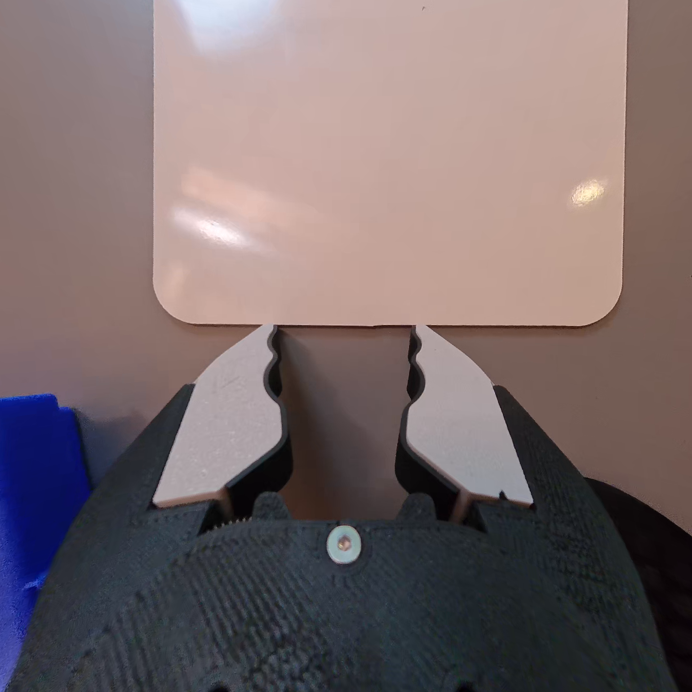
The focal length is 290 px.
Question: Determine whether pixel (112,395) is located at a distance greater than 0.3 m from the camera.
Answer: No

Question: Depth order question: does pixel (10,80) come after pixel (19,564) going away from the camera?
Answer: Yes

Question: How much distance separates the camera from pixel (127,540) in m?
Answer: 0.054 m

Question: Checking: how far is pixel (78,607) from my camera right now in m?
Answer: 0.046 m

